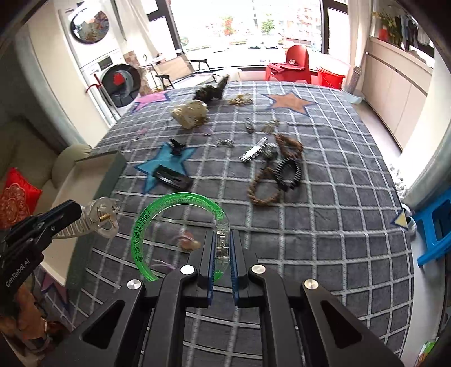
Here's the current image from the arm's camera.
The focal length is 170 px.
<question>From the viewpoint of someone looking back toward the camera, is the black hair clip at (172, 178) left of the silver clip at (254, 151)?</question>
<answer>No</answer>
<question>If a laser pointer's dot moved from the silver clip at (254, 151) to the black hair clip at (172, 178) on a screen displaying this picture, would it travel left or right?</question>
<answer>Left</answer>
